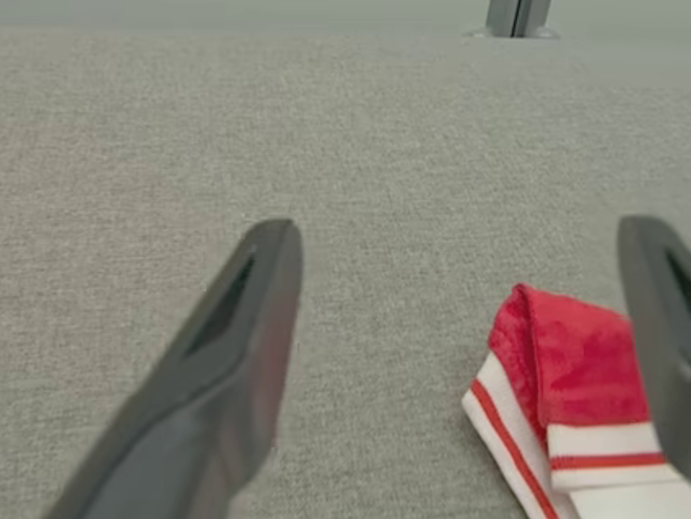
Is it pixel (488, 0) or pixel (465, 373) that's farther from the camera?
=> pixel (488, 0)
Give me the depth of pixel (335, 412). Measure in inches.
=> 9.1
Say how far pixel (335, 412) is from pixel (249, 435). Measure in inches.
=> 5.9
